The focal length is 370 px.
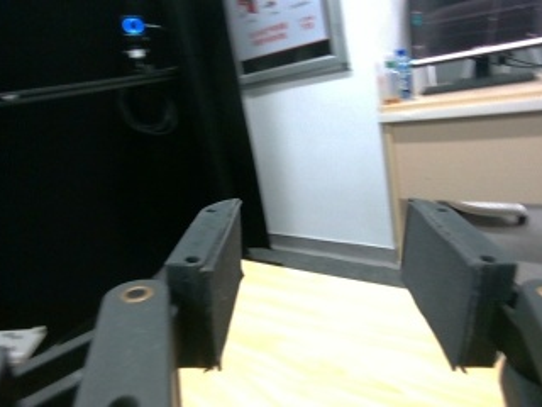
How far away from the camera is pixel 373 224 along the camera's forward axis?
1.735 m

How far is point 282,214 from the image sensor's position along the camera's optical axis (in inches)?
81.33

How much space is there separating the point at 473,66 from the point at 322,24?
0.781 meters

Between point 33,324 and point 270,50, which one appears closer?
point 33,324

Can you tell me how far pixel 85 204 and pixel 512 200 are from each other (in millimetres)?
1664

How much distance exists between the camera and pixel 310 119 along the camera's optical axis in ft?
5.633

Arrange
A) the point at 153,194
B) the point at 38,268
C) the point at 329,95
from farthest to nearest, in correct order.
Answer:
the point at 153,194 > the point at 329,95 > the point at 38,268

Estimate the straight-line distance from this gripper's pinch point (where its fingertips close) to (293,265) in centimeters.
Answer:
182.4

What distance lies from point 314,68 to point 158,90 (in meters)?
0.719

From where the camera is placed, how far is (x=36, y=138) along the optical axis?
1.368 m

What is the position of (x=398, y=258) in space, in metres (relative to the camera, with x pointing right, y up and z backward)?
(0.604, -0.260, -1.703)

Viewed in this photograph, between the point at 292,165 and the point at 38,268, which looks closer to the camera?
the point at 38,268

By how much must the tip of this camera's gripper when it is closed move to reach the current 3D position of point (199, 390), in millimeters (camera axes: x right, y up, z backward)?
(-104, -225, -346)

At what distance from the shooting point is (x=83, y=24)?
142.6cm

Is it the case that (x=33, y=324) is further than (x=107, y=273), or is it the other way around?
(x=107, y=273)

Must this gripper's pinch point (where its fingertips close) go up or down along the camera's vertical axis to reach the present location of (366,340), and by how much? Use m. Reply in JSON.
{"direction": "down", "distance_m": 0.172}

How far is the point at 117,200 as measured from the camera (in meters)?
1.635

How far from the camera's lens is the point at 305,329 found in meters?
0.520

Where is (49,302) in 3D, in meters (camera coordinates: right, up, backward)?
(-0.850, -0.383, -1.463)

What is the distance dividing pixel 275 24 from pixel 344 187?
79.8 cm

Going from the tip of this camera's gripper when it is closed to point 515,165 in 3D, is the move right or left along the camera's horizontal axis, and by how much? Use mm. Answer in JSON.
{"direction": "right", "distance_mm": 862}

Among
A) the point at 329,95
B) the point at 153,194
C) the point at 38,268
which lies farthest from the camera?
the point at 153,194

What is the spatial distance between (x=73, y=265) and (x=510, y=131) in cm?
172.5

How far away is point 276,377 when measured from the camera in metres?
0.450

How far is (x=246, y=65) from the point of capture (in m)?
1.807

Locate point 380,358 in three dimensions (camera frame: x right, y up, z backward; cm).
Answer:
(13.3, -18.8, -43.8)

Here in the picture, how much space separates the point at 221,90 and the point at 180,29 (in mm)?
288
